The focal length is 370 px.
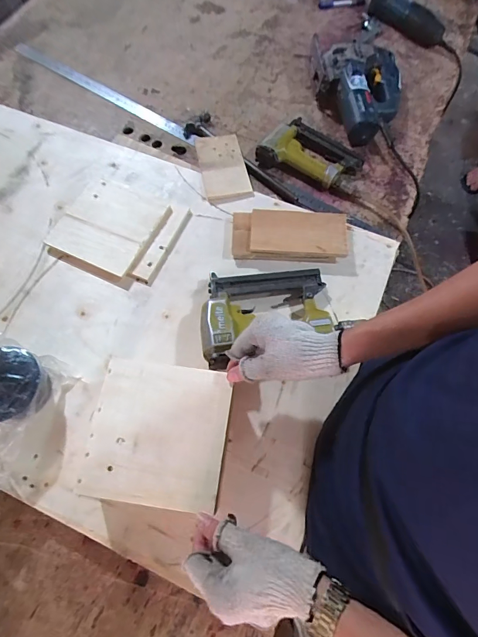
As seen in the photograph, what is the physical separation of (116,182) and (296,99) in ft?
1.538

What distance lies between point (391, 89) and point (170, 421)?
0.826 m

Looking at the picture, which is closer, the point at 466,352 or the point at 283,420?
the point at 466,352

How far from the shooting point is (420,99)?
84.0 cm

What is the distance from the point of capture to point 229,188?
2.367 feet

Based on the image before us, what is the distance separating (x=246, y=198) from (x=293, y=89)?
359 millimetres

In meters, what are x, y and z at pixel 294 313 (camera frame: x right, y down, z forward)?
(0.095, -0.008, 0.629)

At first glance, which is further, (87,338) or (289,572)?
(87,338)

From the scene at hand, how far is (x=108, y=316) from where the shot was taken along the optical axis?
0.634m

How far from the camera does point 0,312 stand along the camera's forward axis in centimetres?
63.6

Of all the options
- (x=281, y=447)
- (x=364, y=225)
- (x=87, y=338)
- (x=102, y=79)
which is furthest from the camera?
(x=102, y=79)

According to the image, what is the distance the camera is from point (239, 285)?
0.625 m

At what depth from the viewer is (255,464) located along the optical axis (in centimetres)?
54.5

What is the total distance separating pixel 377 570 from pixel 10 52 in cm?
126.9

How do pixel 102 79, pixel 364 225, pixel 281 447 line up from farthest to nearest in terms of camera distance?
pixel 102 79 > pixel 364 225 > pixel 281 447

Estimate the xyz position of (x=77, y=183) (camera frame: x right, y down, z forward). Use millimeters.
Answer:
(-320, -268, 738)

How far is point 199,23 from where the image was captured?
3.223 feet

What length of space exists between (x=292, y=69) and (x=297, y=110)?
124mm

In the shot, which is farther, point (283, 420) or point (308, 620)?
point (283, 420)

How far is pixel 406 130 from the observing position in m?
0.810

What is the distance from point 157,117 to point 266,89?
26.5cm

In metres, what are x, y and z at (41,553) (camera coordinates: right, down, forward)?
(-0.281, 0.335, 0.529)

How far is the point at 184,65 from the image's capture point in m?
0.919
